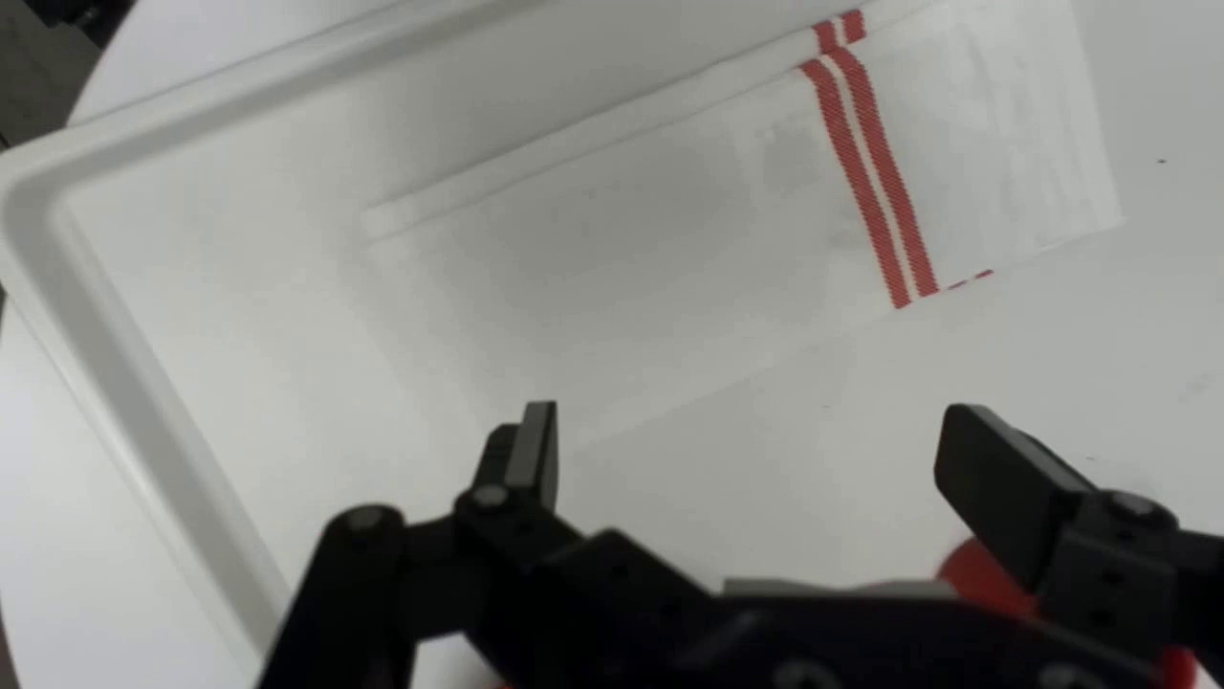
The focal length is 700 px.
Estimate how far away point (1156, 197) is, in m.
0.360
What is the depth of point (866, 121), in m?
0.330
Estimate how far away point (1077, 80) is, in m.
0.341
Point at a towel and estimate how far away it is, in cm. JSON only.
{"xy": [868, 164], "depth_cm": 33.5}
